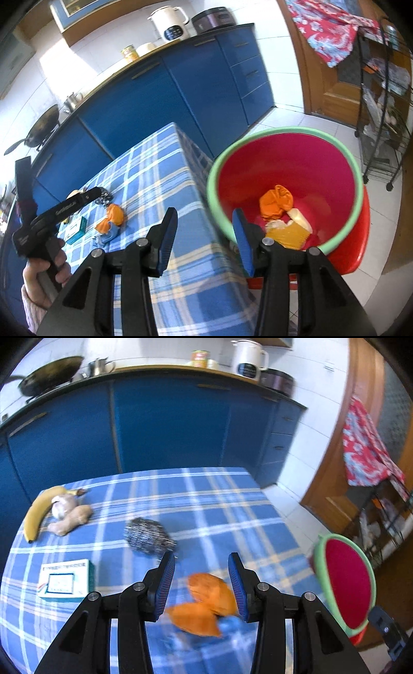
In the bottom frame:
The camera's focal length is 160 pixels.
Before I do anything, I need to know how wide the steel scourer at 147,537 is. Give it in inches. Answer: About 1.6 in across.
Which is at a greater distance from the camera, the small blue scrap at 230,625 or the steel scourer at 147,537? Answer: My answer is the steel scourer.
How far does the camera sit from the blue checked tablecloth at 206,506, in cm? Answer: Around 26.4 cm.
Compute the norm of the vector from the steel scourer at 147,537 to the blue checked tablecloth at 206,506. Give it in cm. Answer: Just about 12.3 cm.
